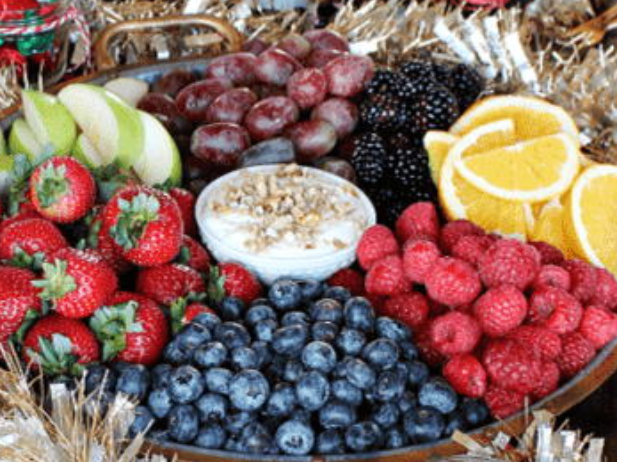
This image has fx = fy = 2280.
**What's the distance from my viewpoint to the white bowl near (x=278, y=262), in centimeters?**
119.1 centimeters.

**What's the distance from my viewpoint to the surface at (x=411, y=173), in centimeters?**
127.4 centimeters.

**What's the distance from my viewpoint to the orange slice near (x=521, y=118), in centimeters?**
128.2 centimeters.

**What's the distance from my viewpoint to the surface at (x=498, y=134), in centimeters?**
126.7 centimeters.

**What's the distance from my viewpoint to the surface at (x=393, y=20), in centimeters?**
144.1 centimeters.

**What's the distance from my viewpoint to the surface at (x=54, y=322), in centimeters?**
114.8 centimeters.

